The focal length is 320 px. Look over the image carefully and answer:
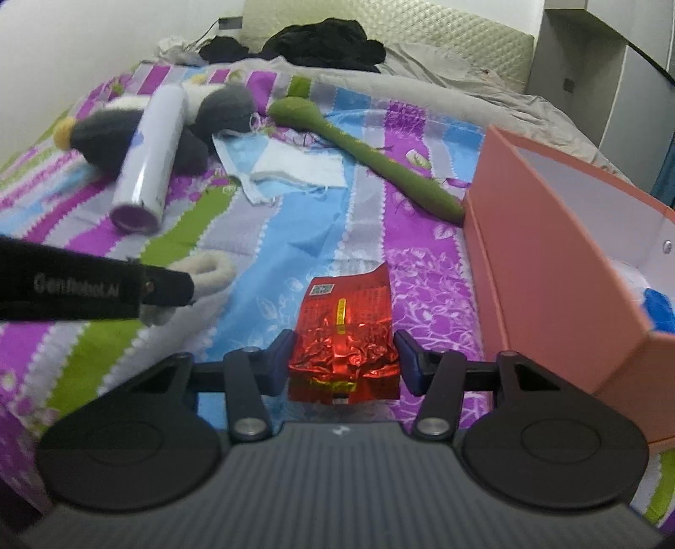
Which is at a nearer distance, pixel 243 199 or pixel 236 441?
pixel 236 441

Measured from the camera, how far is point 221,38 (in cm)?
148.4

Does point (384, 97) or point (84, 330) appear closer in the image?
point (84, 330)

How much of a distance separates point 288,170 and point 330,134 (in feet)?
0.461

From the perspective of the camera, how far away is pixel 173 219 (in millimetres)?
306

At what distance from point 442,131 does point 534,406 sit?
614 mm

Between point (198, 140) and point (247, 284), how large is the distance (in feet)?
0.886

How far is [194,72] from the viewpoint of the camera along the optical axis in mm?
635

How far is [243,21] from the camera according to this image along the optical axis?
5.012 ft

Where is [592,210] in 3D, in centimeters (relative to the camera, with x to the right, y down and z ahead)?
(33.7, -7.1, 31.8)

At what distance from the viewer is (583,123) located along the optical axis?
1.469 metres

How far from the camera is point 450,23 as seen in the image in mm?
1416

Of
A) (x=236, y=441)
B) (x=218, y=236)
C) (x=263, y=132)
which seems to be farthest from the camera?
(x=263, y=132)

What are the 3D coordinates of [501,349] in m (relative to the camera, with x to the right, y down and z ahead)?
(0.102, 0.055, 0.176)

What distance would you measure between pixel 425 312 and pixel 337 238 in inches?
4.28

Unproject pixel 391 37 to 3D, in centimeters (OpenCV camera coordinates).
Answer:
(30.4, -137.4, 153.8)

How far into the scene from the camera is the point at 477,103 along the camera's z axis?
0.618m

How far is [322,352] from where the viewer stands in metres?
0.147

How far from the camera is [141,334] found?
0.184m

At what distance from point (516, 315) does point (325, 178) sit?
0.976ft

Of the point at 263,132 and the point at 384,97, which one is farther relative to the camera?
the point at 384,97

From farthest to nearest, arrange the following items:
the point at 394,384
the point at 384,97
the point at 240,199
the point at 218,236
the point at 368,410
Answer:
the point at 384,97, the point at 240,199, the point at 218,236, the point at 368,410, the point at 394,384

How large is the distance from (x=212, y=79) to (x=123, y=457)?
2.625 feet
